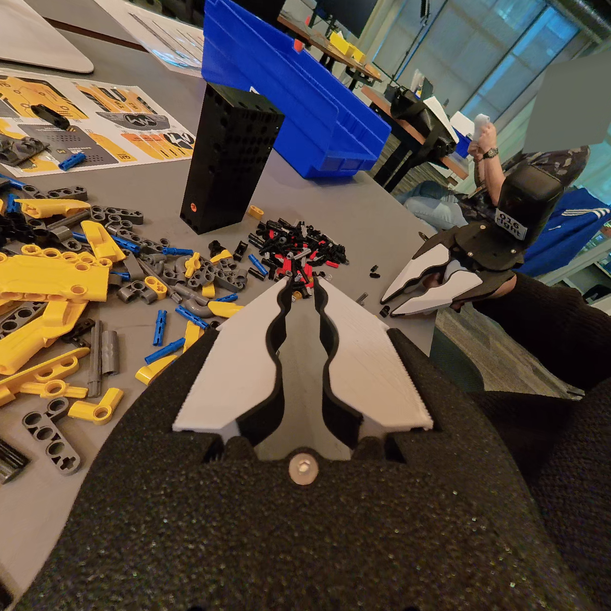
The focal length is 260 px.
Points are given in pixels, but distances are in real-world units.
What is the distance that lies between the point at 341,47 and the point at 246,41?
3.978 metres

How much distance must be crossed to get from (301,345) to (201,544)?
17.0 cm

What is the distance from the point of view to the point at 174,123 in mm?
308

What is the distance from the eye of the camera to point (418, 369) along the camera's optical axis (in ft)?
0.260

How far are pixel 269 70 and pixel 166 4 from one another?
204.1 cm

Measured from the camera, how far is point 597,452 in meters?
0.169

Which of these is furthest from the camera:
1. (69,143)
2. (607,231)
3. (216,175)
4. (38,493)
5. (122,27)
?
(607,231)

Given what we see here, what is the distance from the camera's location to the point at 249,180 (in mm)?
221

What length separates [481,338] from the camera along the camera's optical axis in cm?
211.8

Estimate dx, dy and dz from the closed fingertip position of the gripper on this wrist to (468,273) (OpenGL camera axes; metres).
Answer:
(0.183, 0.021, -0.135)

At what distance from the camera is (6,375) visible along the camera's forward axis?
0.114 metres

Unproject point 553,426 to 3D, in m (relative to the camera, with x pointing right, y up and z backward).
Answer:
(0.214, -0.104, -0.221)

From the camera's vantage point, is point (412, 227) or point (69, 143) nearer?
point (69, 143)

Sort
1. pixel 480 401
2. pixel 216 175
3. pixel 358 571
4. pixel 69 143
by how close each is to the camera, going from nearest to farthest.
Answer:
pixel 358 571, pixel 216 175, pixel 69 143, pixel 480 401

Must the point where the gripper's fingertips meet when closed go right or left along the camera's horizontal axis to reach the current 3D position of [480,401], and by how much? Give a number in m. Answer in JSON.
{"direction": "right", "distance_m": 0.191}

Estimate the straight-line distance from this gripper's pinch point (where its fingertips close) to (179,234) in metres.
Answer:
0.130

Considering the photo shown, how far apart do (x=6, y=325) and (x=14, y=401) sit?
1.46 inches

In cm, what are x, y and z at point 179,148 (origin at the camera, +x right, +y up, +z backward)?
(-14.0, 17.5, -28.5)

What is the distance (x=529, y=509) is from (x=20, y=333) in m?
0.191

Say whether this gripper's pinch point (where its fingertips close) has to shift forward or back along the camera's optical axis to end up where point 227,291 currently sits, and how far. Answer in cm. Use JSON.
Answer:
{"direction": "forward", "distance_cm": 5.2}

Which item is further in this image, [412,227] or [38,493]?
[412,227]

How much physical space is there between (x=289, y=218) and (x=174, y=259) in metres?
0.161

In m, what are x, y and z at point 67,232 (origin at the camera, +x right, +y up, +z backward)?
(-0.142, 0.044, -0.154)

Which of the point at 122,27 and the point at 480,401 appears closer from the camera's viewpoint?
the point at 480,401

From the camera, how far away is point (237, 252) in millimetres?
226

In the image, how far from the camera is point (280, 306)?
0.351 feet

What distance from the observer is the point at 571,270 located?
9.524 ft
